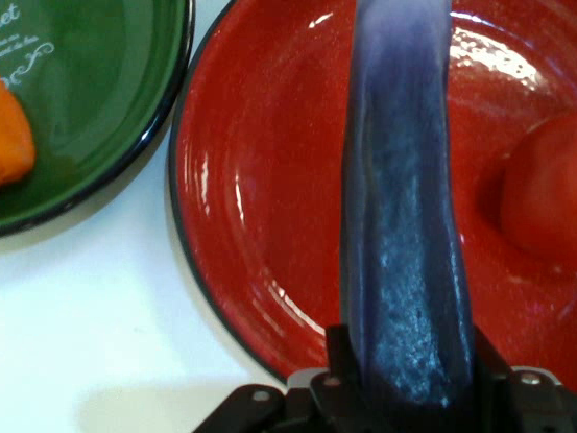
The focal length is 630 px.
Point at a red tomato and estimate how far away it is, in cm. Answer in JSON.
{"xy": [571, 197], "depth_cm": 25.5}
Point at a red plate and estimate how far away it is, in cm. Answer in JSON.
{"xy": [259, 208], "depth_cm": 30.7}
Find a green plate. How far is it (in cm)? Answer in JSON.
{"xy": [90, 114], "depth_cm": 30.9}
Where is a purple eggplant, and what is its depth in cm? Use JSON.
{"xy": [404, 230], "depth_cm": 15.9}
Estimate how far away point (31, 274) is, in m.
0.305
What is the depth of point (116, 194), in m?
0.311
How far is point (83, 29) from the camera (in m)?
0.319
